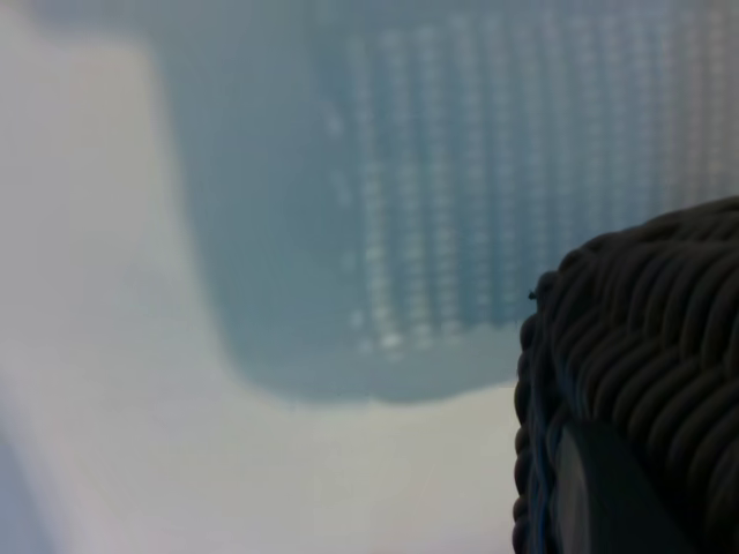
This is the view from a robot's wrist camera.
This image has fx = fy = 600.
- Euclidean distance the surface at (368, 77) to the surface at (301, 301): 0.054m
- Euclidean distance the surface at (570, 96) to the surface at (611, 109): 0.012m
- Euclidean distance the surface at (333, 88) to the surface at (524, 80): 0.045m
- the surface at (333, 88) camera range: 0.126m
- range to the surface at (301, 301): 0.143m
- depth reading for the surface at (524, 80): 0.137m
